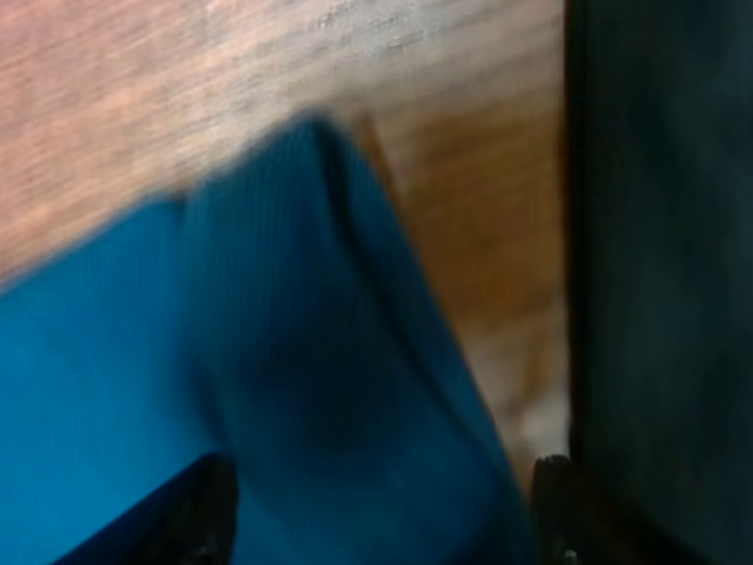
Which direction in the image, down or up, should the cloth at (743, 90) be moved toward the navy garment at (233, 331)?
Down.

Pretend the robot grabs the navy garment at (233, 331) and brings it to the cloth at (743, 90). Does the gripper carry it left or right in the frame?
Right.

